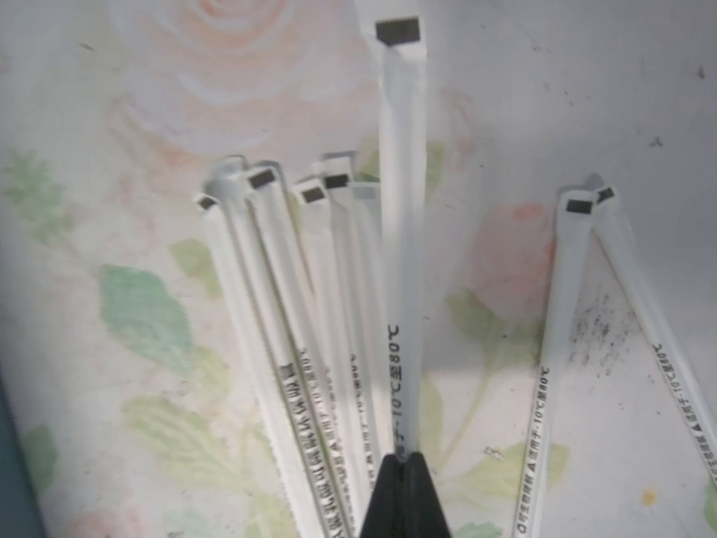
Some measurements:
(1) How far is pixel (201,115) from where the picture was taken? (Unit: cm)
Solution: 14.0 centimeters
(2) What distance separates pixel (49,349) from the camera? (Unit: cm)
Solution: 15.1 centimeters
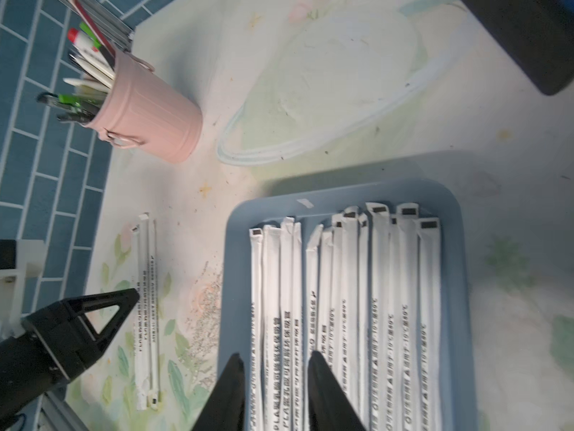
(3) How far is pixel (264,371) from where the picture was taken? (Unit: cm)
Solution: 22.7 centimeters
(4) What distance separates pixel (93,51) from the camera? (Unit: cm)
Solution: 24.7 centimeters
